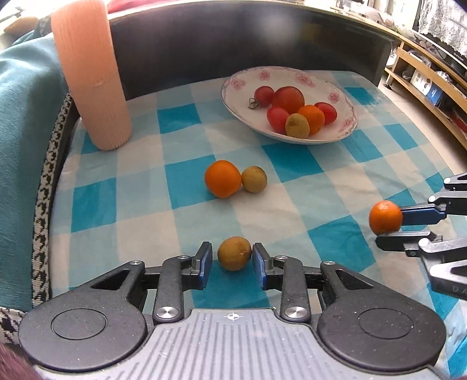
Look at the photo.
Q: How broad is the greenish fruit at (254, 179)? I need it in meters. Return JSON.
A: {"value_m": 0.023}
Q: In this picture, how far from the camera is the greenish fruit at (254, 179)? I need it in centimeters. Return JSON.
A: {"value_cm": 18.9}
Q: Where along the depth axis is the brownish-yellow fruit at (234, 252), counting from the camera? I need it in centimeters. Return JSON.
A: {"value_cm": 14.3}
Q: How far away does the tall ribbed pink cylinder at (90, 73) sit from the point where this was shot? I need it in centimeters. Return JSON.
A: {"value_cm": 14.6}
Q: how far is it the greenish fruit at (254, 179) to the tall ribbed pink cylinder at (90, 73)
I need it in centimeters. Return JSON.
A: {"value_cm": 18.6}
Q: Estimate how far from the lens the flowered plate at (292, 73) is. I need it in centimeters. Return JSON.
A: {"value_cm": 29.2}
